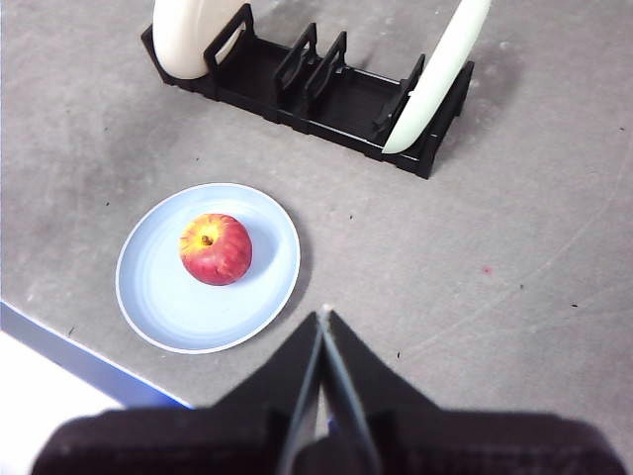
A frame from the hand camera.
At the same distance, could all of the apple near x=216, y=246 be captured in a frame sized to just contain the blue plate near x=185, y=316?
Yes
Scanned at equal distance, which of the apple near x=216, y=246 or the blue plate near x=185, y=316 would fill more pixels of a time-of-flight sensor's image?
The blue plate
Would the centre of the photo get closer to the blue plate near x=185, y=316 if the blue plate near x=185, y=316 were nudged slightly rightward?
Yes
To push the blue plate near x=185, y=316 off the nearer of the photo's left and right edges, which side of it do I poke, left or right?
Right
